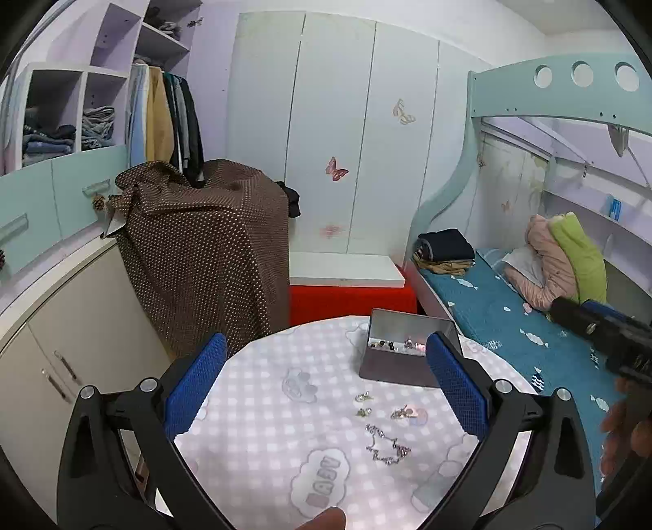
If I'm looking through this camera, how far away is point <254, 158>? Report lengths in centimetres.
Point <254, 158> sits about 123 cm away.

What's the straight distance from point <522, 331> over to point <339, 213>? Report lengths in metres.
Just about 1.14 m.

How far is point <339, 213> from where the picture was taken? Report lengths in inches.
It's roughly 55 in from the lens.

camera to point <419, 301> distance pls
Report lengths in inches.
I'd estimate 51 in.

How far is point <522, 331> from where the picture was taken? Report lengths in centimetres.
It's roughly 83 cm from the lens.

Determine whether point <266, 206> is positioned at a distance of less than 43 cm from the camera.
No.

